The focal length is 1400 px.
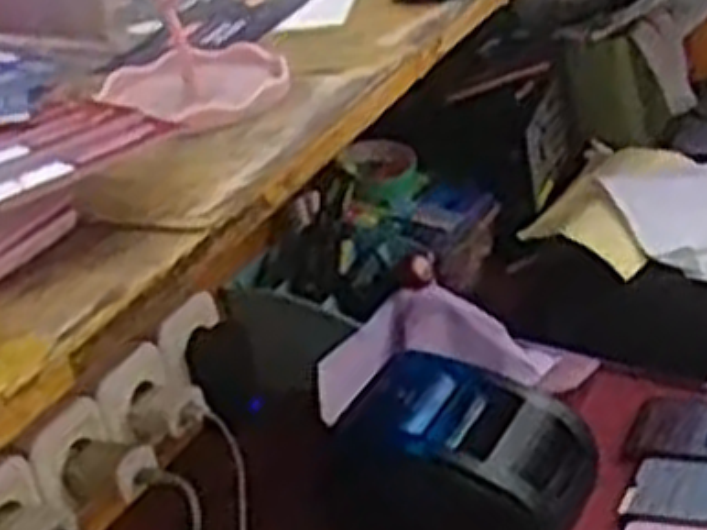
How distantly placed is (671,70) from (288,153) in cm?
112.9

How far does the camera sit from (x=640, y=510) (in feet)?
3.405

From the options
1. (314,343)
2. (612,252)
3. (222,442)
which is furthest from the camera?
(612,252)

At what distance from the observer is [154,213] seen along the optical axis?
2.032 ft

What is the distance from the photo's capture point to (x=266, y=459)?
1083 mm

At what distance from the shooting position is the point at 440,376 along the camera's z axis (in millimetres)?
1083

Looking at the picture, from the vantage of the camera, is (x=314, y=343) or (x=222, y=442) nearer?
(x=222, y=442)

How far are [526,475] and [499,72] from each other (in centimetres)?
60.9

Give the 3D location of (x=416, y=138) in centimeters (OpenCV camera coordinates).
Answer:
(6.7, -13.3, 146.9)

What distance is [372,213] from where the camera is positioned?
140.6 cm

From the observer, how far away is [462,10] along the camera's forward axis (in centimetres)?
81.2

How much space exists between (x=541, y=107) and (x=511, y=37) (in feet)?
0.369

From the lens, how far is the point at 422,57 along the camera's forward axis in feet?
2.506

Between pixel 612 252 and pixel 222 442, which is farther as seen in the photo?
pixel 612 252

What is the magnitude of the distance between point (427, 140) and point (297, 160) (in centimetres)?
82.6

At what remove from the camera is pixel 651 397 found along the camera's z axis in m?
1.160

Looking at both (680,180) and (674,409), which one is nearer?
(674,409)

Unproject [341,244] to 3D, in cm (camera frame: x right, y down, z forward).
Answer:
(-1.1, -2.0, 135.3)

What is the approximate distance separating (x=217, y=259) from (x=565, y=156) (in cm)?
99.1

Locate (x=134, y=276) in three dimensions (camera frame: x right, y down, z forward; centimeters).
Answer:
(-8.8, 0.4, 56.7)

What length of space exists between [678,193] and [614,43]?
0.248 meters

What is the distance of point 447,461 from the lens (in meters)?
1.014

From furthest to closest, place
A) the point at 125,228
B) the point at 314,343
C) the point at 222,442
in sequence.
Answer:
the point at 314,343 → the point at 222,442 → the point at 125,228
